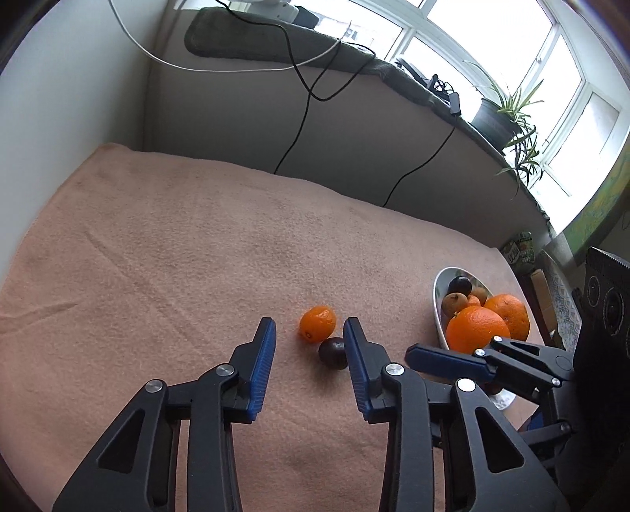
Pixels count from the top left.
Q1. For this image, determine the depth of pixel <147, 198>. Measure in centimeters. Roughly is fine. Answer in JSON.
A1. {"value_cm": 18}

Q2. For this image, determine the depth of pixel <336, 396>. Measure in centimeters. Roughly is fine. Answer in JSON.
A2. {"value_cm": 15}

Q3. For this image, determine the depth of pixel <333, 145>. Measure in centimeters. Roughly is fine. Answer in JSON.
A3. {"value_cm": 38}

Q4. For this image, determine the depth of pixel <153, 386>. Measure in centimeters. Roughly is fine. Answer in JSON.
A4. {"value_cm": 6}

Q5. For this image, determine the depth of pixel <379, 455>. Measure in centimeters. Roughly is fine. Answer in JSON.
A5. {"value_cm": 12}

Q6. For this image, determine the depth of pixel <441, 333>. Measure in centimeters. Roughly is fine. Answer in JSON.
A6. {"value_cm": 18}

